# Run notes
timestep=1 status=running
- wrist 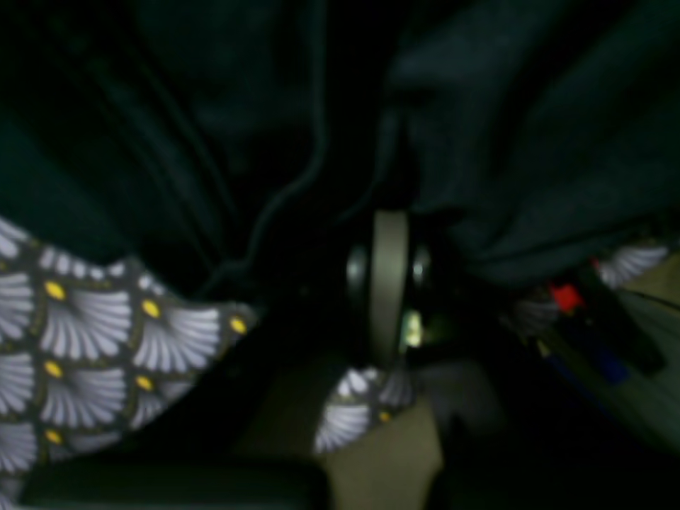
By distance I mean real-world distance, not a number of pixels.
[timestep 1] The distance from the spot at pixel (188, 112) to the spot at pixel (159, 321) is 6 cm.
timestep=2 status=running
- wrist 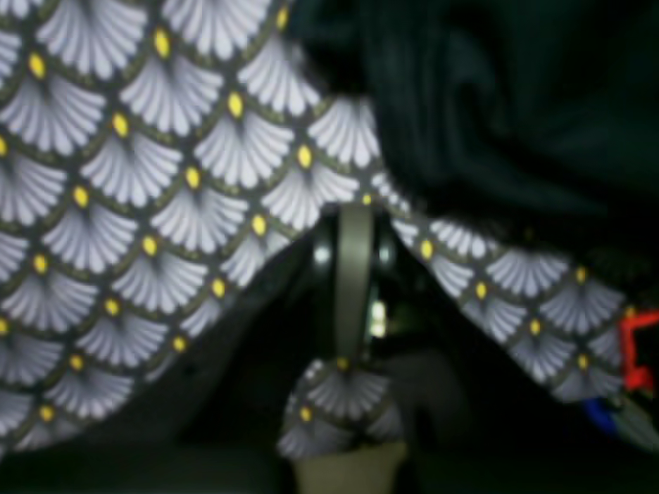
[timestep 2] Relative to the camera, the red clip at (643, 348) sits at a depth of 14 cm.
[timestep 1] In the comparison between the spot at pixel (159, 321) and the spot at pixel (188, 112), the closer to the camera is the spot at pixel (188, 112).
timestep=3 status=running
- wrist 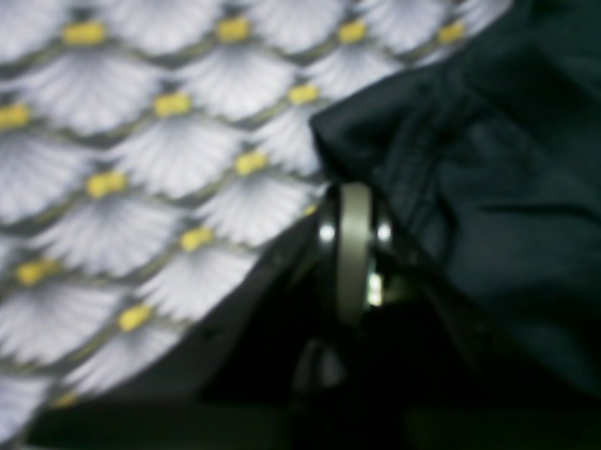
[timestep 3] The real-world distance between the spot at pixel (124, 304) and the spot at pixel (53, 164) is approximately 4 cm.
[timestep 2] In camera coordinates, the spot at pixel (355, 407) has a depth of 15 cm.
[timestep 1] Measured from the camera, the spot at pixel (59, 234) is 11 cm away.
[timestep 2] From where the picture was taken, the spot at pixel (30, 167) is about 13 cm away.
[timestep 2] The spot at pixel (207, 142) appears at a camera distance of 12 cm.
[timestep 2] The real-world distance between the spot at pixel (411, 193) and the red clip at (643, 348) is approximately 11 cm.
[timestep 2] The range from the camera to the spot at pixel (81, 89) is 12 cm.
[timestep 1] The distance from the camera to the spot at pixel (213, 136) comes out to 10 cm.
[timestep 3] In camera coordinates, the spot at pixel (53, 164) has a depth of 10 cm.
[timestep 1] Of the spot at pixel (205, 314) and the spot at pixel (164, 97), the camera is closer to the spot at pixel (164, 97).
